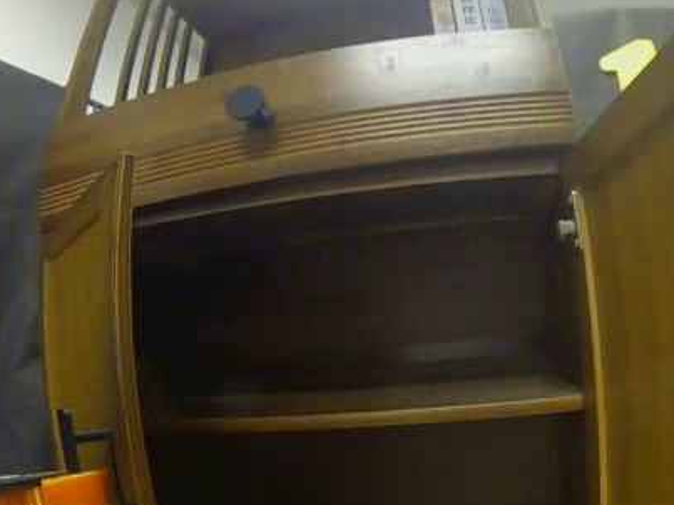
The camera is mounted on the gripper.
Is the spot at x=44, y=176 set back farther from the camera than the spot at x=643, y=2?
Nope.
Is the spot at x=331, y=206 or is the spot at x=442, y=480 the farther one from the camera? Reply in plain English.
Looks like the spot at x=442, y=480.
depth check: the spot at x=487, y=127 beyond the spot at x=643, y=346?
Yep.
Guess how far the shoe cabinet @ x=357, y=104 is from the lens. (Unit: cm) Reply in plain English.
Approximately 49 centimetres.
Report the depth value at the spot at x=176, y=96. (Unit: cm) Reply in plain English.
I'd estimate 55 centimetres.
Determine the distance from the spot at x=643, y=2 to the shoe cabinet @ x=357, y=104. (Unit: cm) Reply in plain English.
I get 128 centimetres.
